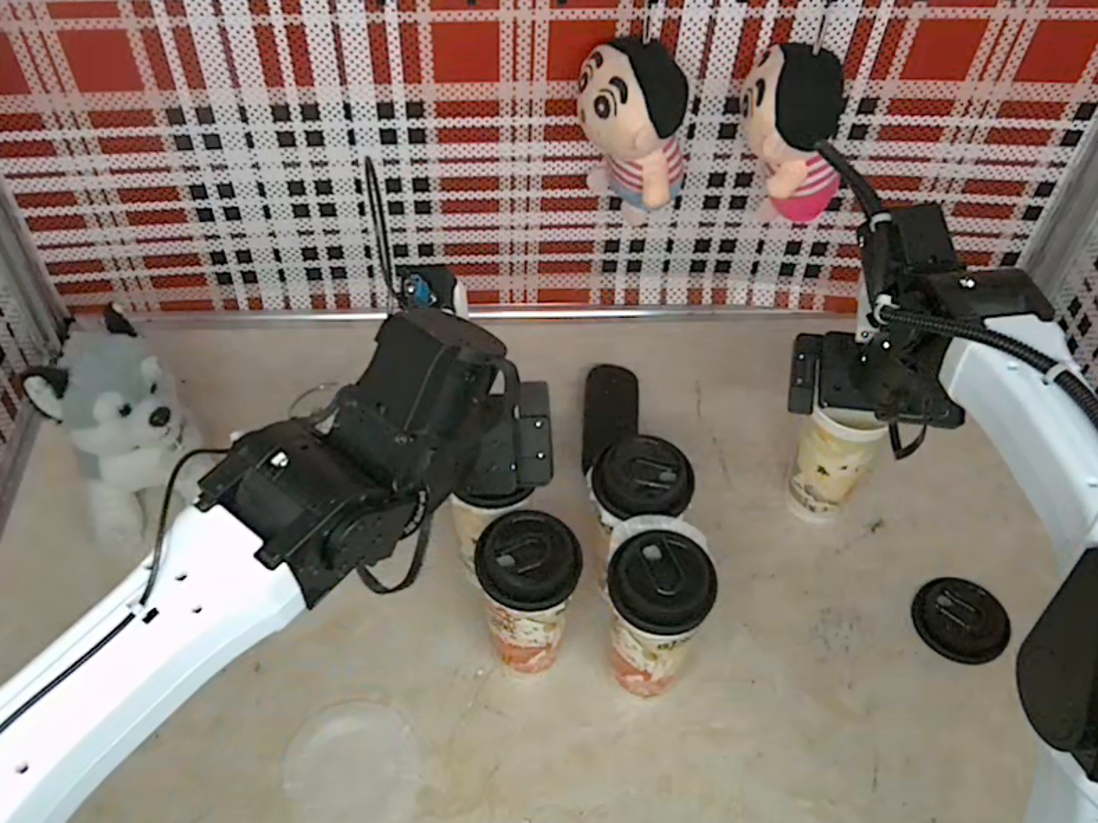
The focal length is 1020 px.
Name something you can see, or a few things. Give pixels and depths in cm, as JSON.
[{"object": "black glasses case", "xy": [612, 396], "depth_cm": 113.7}, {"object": "hanging boy doll striped shirt", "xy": [633, 100], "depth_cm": 92.9}]
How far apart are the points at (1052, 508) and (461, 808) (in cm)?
53.5
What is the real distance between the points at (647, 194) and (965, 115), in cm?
37.1
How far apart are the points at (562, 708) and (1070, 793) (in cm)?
44.5
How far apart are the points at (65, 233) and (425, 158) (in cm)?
43.2
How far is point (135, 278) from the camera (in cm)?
124.3
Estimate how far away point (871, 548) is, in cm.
103.9
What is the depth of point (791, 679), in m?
0.941
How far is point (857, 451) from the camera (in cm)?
95.0
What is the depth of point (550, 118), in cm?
108.2
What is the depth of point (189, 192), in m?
1.146
